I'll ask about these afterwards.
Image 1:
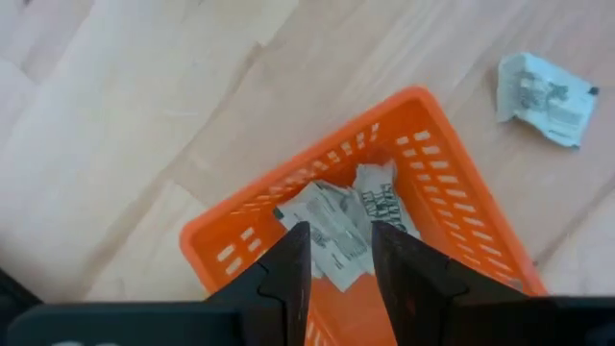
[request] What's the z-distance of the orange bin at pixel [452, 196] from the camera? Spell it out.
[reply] Fourteen centimetres
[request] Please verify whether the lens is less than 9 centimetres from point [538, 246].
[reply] No
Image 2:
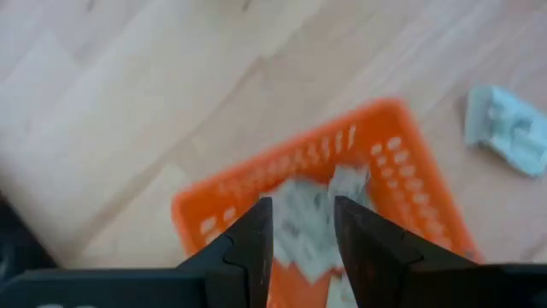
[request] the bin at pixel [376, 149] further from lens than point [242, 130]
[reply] No
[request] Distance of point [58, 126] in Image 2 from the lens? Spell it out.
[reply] Twenty centimetres
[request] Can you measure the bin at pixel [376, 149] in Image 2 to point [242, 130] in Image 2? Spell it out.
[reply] Eight centimetres
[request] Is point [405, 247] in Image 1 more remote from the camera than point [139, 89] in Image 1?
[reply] No
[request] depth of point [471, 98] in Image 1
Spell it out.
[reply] Seventeen centimetres
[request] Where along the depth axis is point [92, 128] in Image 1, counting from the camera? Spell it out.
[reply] Eighteen centimetres
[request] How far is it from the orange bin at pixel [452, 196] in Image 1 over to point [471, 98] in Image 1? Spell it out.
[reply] Six centimetres
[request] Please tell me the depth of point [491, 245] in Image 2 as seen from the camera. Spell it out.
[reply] Sixteen centimetres
